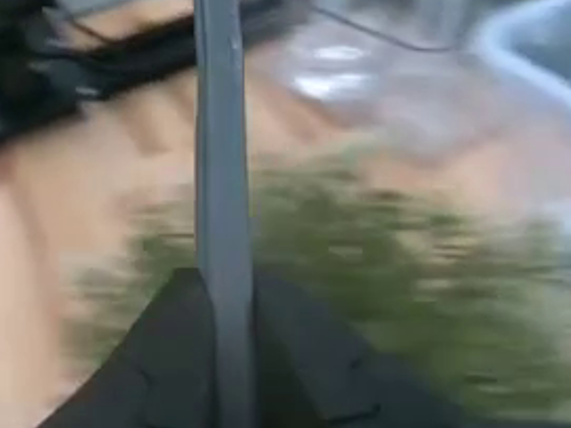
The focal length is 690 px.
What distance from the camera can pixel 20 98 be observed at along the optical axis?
564mm

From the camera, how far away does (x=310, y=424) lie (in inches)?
2.66

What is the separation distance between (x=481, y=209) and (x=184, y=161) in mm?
212

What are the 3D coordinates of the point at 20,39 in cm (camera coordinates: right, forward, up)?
(-22.4, 54.3, 14.8)

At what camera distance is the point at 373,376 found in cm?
7.2

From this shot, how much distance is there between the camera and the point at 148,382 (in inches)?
2.63

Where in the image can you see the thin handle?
[207,72]

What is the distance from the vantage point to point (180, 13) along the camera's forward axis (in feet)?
2.31

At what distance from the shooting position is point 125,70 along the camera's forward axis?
0.60 meters

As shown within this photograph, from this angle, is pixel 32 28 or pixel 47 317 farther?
pixel 32 28

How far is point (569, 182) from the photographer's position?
48.0 centimetres

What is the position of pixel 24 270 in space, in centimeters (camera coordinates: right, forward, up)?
(-18.0, 45.0, -4.0)

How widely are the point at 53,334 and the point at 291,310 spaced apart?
1.168 feet

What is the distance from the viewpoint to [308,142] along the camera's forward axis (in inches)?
20.87

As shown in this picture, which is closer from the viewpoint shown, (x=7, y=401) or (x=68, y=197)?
(x=7, y=401)

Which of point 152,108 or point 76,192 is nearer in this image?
point 76,192

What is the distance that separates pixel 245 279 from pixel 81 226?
1.328 ft

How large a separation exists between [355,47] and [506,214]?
0.582 feet
